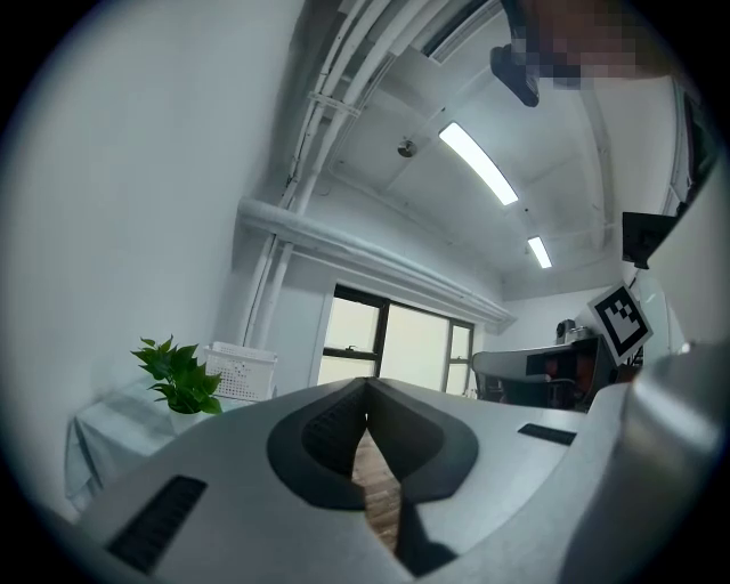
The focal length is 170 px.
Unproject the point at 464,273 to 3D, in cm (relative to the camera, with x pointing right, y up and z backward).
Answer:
(203.8, 41.9, -319.8)

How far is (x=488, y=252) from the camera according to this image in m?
3.427

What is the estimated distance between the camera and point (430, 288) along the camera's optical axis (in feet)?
8.014

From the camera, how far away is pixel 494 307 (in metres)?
2.962

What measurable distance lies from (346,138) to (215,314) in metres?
2.435

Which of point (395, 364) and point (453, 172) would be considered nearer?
point (453, 172)

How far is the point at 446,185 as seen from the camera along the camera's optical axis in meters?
2.119

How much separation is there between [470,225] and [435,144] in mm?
1778

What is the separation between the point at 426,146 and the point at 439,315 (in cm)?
280.5

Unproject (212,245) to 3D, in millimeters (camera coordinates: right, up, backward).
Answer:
(-1085, 343, -970)

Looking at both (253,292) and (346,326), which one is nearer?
(253,292)

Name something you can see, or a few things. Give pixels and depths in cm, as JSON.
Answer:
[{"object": "basket", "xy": [242, 373], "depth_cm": 67.3}]

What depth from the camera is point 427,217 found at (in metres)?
2.849

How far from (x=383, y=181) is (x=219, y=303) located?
8.530ft

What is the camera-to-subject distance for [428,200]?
2.470 m

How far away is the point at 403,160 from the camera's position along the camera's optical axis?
6.188 feet

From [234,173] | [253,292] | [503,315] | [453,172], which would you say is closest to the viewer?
[234,173]

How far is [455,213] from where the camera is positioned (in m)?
2.612
